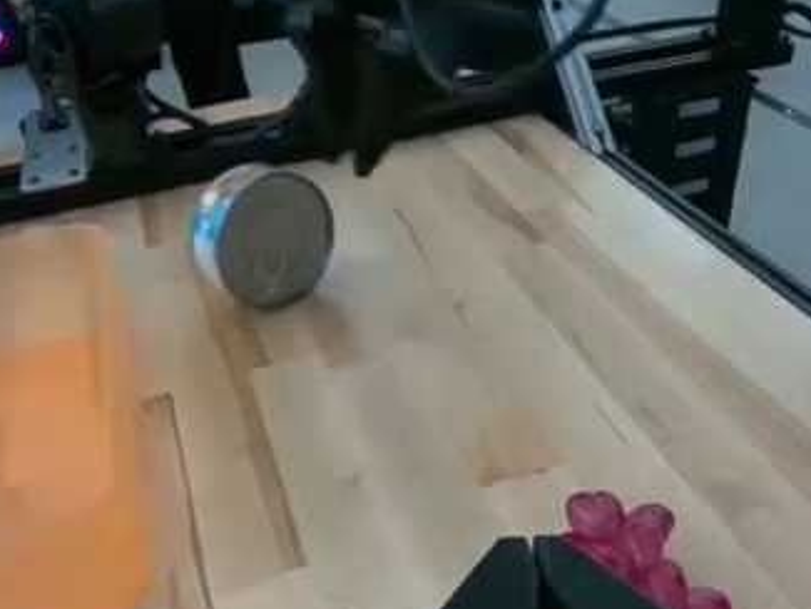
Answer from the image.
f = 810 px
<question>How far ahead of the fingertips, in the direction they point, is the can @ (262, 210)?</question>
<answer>That'd be 0.397 m.</answer>
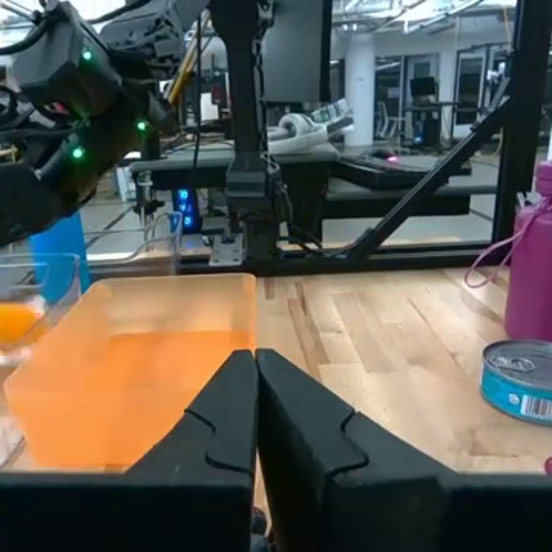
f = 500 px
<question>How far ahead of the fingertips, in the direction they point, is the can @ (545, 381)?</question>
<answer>That'd be 0.236 m.</answer>
